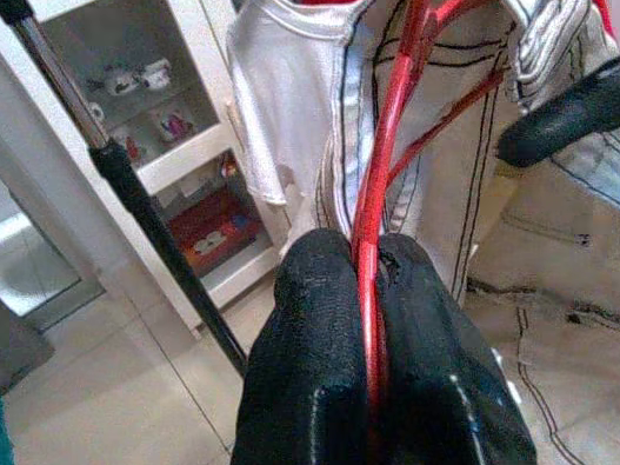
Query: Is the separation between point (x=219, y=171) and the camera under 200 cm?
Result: yes
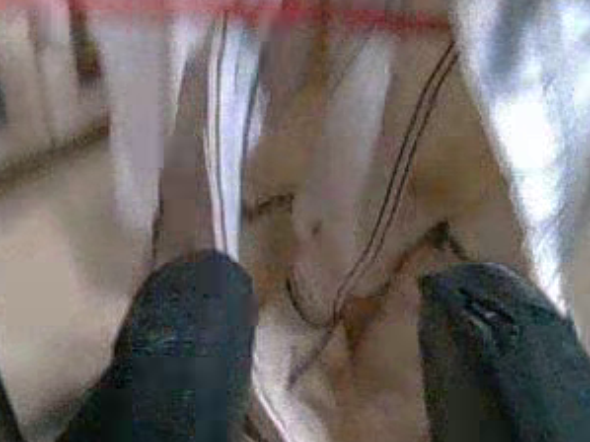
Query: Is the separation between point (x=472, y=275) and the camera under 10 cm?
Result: yes
